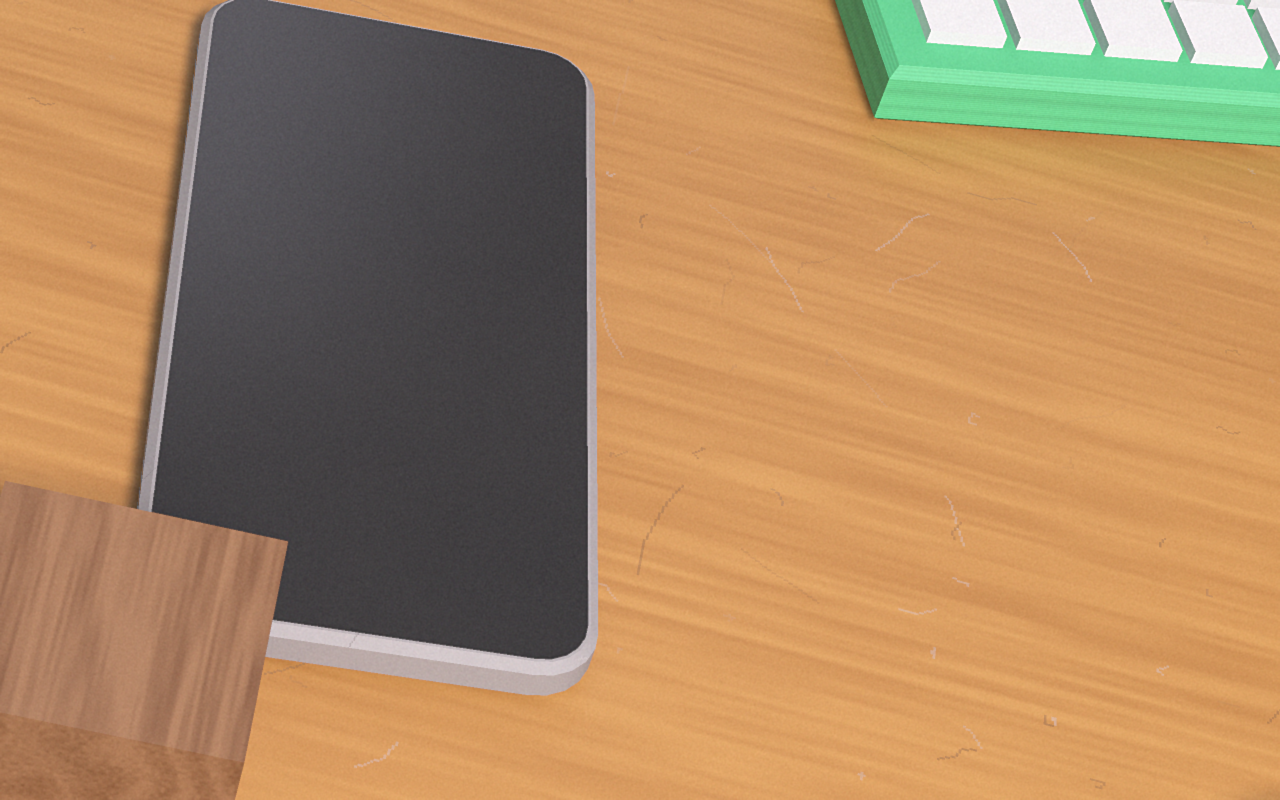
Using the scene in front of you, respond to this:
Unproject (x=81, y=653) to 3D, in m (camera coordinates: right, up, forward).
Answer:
(-0.076, -0.035, 0.438)

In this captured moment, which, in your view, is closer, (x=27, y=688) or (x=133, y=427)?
(x=27, y=688)

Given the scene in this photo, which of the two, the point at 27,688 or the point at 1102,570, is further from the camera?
the point at 1102,570

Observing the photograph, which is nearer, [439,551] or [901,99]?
[439,551]

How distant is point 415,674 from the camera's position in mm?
500

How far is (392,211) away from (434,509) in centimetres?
7.0

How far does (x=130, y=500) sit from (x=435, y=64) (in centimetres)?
12.1

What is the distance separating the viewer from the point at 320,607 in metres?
0.498

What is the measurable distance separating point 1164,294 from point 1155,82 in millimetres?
49

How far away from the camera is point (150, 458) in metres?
0.512

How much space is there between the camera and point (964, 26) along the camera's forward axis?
0.629 meters

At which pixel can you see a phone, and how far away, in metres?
(389,341), 0.542 metres

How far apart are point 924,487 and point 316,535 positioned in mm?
114

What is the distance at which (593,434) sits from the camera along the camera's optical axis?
540 mm

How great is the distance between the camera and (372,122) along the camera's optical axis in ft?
1.903

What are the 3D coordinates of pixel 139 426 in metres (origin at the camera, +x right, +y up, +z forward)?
(-0.082, -0.004, 0.526)

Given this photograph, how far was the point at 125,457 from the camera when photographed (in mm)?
521

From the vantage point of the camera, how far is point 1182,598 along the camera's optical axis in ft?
1.829
